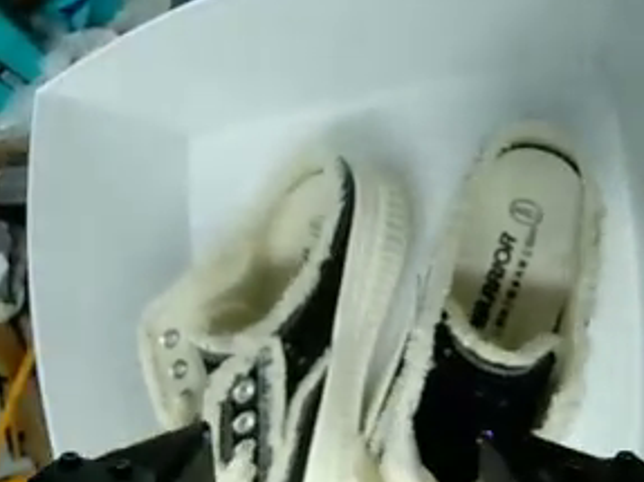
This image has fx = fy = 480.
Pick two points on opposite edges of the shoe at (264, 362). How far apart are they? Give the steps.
True size ≈ 12.3 cm
Edges: (140, 337), (366, 383)
Size in pixels = √((366 - 140)² + (383 - 337)²) = 231 px
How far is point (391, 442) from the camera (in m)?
0.198
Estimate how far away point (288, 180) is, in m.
0.268
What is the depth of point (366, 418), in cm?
26.3
